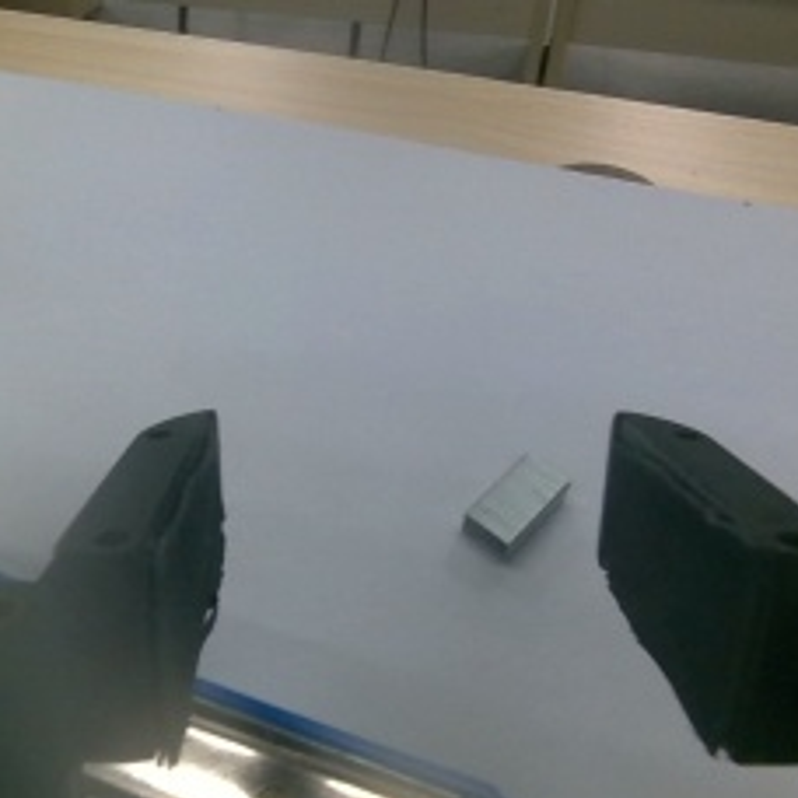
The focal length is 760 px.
How wide does the hand have to open to take the staple block near (516,502)?
I'd say 0.6 inches.

